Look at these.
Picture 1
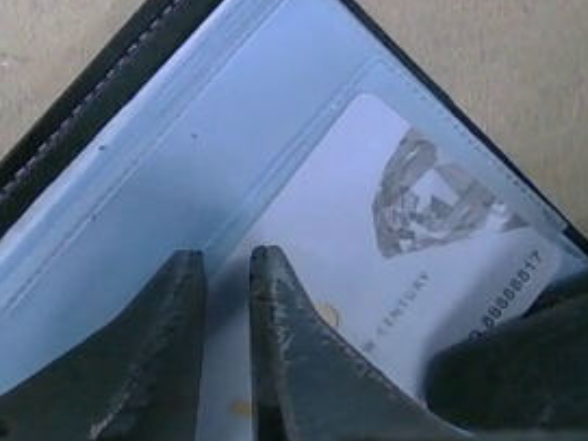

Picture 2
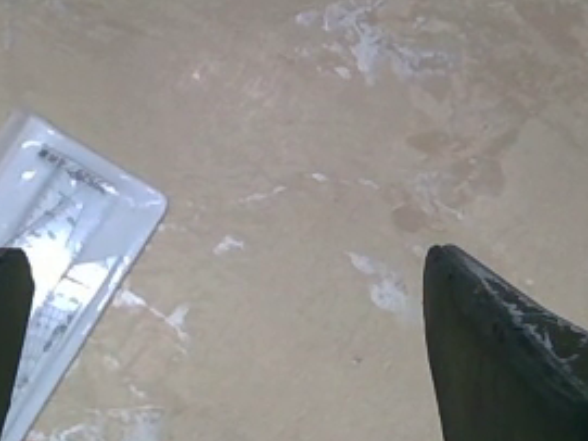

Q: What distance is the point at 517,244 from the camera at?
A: The camera is 0.389 m from the point at 517,244.
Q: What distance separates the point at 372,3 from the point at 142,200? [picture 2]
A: Roughly 0.147 m in a straight line.
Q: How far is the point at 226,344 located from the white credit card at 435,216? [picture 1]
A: About 0.046 m, straight-line.
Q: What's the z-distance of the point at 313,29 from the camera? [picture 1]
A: Its depth is about 0.154 m.
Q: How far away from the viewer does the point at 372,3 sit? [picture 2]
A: 0.407 m from the camera.
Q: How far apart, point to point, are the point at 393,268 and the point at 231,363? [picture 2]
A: Around 0.082 m.
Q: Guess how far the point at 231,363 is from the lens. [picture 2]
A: Maybe 0.365 m.
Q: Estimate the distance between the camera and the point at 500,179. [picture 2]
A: That's 0.395 m.
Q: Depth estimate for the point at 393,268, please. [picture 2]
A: I'd estimate 0.381 m.
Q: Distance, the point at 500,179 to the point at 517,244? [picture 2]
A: Close to 0.031 m.
